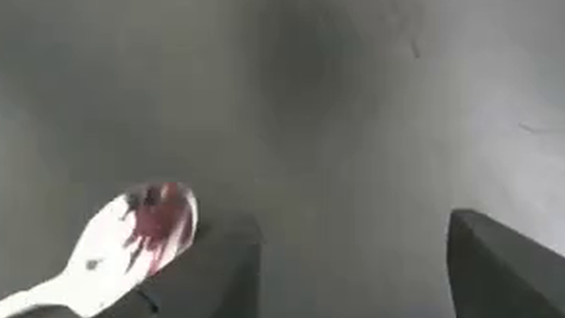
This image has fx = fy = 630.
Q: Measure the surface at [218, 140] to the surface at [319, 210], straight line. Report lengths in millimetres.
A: 52 mm
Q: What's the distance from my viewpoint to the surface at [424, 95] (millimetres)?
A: 237 mm
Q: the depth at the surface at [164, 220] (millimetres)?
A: 239 mm
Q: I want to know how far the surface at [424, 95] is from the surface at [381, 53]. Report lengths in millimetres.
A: 26 mm
